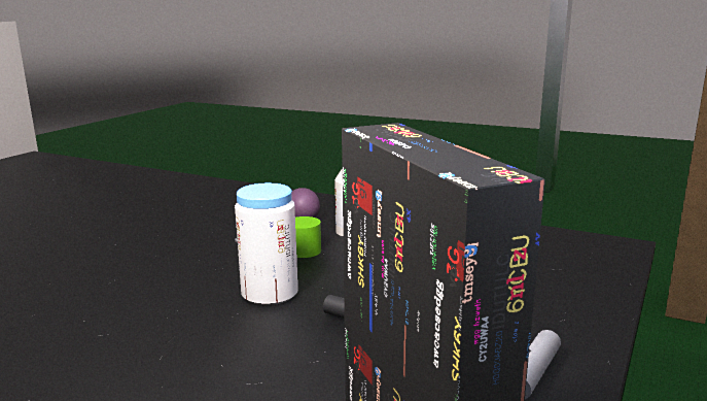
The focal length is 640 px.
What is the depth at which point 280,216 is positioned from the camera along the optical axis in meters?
0.82

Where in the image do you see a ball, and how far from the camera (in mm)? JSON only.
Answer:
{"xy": [306, 202], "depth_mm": 1135}

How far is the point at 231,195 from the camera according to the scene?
1.34 m

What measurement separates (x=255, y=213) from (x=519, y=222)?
47.2 centimetres

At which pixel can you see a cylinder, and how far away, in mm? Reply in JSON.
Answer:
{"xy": [308, 236], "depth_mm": 1003}

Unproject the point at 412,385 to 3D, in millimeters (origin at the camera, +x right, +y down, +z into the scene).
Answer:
(44, 139, 481)

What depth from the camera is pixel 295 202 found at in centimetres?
113.5

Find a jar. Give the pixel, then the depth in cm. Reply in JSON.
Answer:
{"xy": [267, 243], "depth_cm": 82.2}

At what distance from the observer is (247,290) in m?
0.85

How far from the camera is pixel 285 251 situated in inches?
32.98

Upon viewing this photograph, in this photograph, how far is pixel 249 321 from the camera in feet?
2.67

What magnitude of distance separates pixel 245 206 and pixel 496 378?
0.47m

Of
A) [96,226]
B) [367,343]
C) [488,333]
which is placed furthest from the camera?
[96,226]

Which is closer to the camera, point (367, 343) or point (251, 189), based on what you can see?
point (367, 343)

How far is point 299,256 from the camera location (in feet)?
3.32

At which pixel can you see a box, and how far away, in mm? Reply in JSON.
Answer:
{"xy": [436, 296], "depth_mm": 427}

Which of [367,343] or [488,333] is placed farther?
[367,343]

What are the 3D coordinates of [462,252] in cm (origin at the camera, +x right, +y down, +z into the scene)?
(6.6, 3.1, 38.9)

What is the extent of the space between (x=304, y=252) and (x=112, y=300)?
0.30 m

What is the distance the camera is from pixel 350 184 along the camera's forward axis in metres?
0.55

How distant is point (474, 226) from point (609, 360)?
43.5cm
